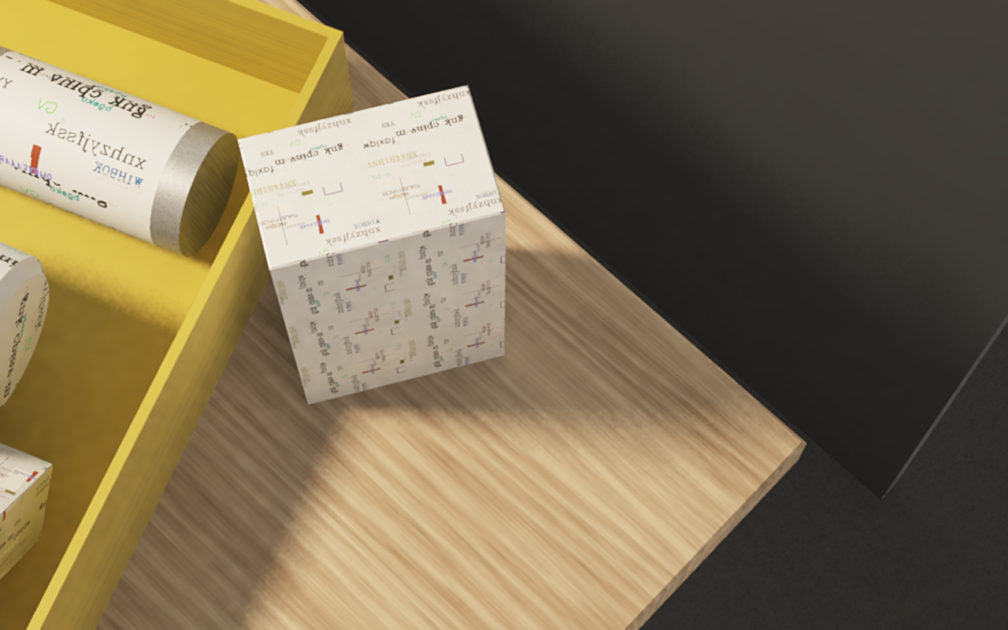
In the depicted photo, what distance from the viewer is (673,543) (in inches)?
34.16

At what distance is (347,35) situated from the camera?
1769mm

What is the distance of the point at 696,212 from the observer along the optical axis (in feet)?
4.792

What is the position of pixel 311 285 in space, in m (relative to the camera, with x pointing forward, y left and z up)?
(0.765, 0.079, 0.012)

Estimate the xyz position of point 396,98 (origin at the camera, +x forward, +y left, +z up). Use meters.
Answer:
(0.954, 0.055, 0.110)

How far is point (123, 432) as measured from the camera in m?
0.884

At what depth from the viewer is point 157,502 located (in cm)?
87.3

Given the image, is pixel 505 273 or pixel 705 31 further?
pixel 705 31

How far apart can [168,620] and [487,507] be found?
0.508ft

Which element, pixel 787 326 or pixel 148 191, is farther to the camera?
pixel 787 326

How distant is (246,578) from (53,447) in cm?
11.3

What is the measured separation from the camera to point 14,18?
96.7 cm

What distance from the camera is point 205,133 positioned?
87.9 cm

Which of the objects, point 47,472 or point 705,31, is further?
point 705,31

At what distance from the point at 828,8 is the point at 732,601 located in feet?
2.072

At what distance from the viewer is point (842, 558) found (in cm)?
158.9

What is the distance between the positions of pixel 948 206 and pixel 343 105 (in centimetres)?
42.9
